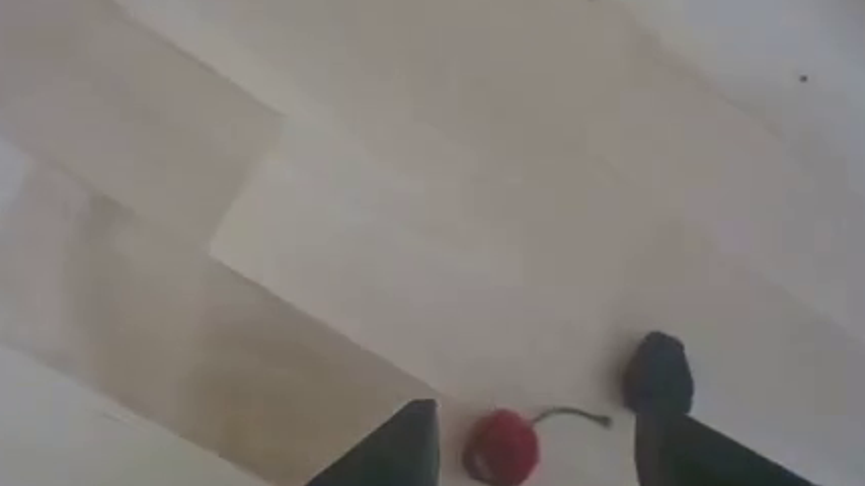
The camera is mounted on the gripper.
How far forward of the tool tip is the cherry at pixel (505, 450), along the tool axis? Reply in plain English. 7.7 centimetres.
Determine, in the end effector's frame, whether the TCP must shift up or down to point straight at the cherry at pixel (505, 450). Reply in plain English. Move the gripper down.
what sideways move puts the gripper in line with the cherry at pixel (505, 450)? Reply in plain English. 0.6 centimetres left or so.
